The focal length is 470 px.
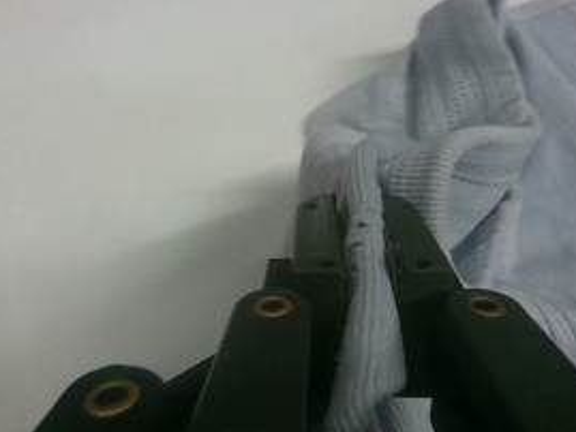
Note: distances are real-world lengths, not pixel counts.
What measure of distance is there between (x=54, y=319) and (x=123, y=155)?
0.241ft

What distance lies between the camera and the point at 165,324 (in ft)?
0.556

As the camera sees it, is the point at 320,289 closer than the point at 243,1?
Yes

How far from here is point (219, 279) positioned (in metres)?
0.181

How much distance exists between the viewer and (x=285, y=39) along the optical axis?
0.254 m

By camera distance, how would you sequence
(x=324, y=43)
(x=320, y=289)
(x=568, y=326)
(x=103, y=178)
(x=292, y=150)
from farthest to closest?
(x=324, y=43) > (x=292, y=150) > (x=103, y=178) > (x=568, y=326) > (x=320, y=289)

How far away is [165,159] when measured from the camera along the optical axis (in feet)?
0.668

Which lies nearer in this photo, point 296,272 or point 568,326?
point 296,272

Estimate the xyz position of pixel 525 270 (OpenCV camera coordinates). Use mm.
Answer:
(88, 20, 167)

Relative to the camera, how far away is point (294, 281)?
0.082 meters

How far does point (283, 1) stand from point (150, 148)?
0.426 feet

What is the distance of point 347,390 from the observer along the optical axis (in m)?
0.072

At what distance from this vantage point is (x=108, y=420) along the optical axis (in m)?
0.053

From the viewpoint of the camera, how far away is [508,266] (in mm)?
166

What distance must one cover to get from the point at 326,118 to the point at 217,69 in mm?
61

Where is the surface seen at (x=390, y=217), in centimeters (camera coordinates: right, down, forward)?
(2.2, 0.0, 9.8)

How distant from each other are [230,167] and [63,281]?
0.264ft

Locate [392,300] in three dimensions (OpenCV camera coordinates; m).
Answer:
(0.018, 0.015, 0.080)

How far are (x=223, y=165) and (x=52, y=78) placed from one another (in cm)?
8.9

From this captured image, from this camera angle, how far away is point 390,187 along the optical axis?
13.6cm

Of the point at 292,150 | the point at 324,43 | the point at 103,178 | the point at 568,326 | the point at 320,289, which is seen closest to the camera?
the point at 320,289

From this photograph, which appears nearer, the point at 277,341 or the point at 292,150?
the point at 277,341

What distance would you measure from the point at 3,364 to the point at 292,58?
0.189 metres
